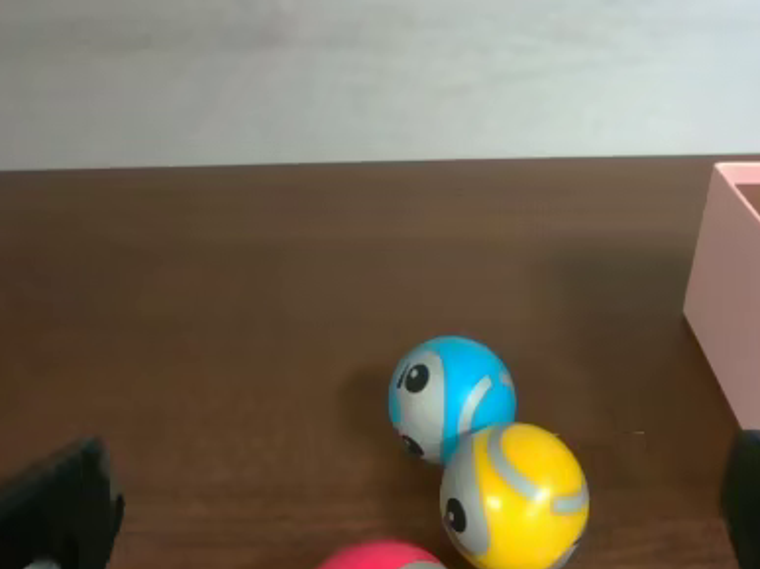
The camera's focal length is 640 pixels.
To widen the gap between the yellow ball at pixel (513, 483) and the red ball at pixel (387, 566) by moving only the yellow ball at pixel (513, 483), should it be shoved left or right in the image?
Right
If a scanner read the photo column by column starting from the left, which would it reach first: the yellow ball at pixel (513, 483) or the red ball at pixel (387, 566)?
The red ball
